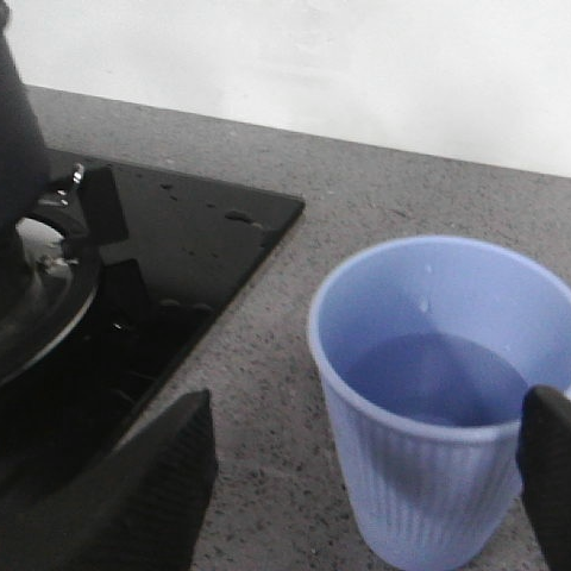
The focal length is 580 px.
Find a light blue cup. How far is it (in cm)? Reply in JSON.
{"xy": [432, 481], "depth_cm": 16.0}
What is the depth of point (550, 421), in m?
0.101
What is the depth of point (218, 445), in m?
0.259
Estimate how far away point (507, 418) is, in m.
0.199
